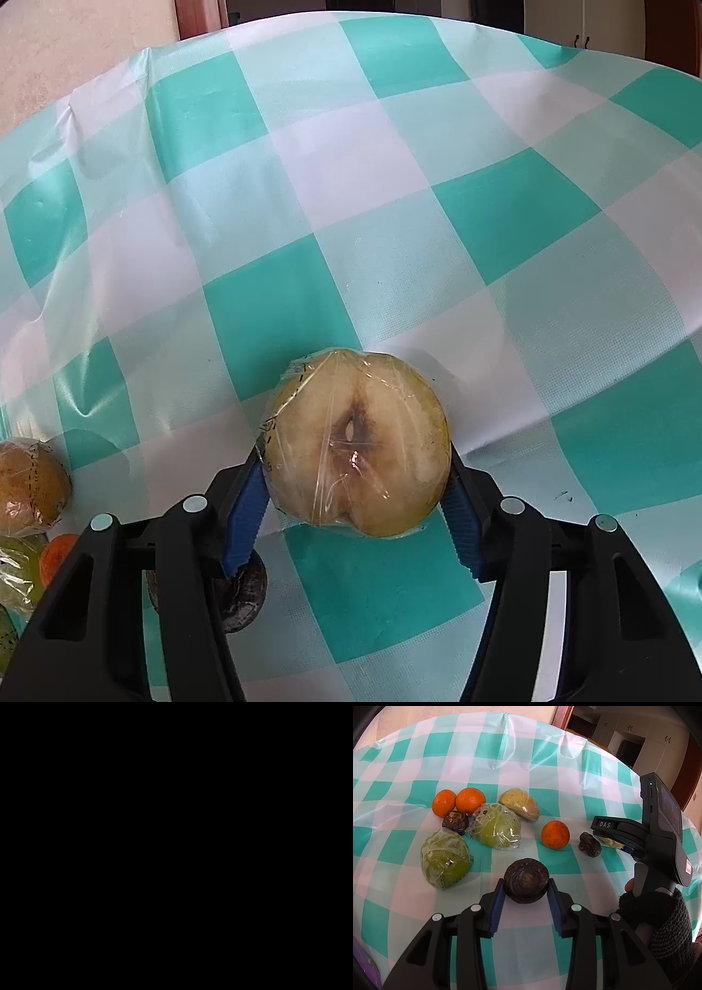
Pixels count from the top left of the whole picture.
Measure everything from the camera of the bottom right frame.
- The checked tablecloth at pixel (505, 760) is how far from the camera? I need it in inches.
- Around 8.5 inches.
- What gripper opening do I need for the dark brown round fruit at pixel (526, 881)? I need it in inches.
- Around 1.5 inches.
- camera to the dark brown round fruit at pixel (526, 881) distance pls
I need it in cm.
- Around 10.8 centimeters.
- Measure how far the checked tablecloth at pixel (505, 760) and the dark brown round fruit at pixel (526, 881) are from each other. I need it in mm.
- Around 227 millimeters.
